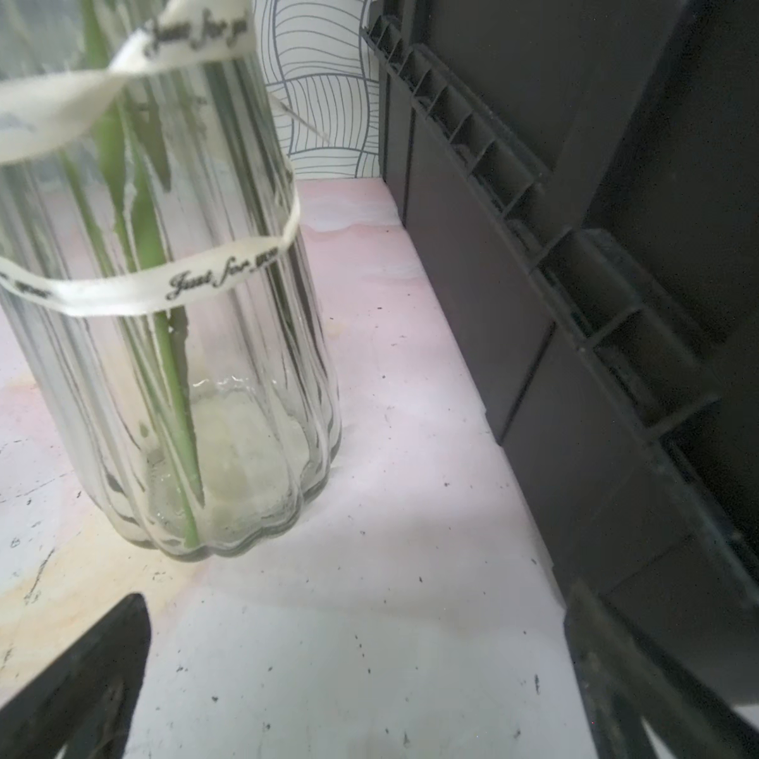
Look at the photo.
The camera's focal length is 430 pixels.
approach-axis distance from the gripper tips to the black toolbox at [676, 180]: 1.7 inches
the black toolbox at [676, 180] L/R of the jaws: right
